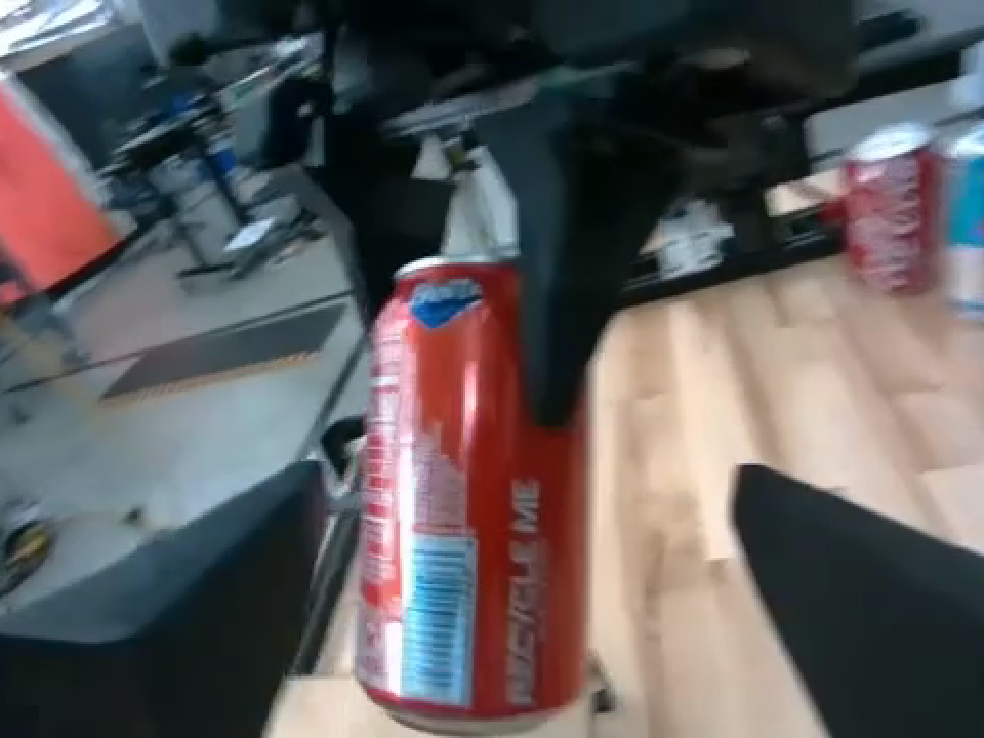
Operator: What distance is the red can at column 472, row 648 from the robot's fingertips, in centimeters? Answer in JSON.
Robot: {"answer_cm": 6.8}
